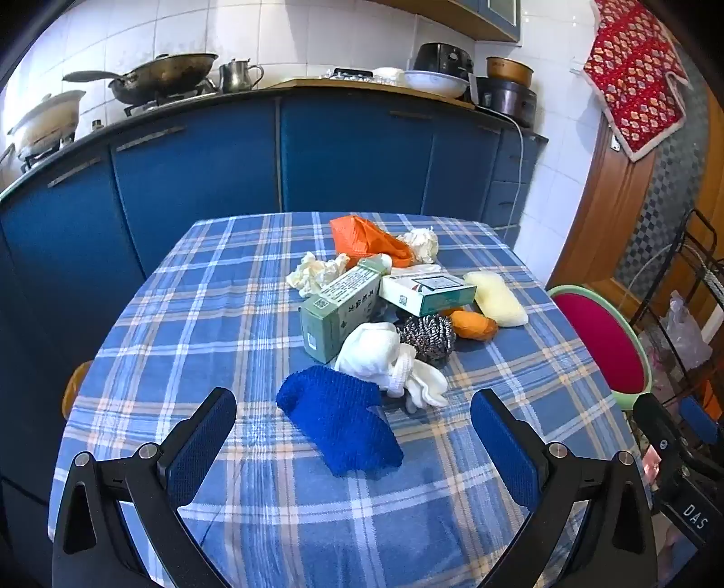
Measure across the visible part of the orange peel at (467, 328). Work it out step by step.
Actual size: about 2.5 cm
Edge pixels: (466, 339), (470, 311)
Apparent size = sqrt((470 - 466)^2 + (339 - 311)^2) = 28 px
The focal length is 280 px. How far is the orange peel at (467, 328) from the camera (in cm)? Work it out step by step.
Distance = focal length * actual size / apparent size = 280 * 2.5 / 28 = 25.0 cm
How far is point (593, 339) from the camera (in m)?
0.39
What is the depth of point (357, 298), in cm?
22.4
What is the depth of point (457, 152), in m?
0.79
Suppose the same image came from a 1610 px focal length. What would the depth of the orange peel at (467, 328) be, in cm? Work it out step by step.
Distance = focal length * actual size / apparent size = 1610 * 2.5 / 28 = 143.8 cm
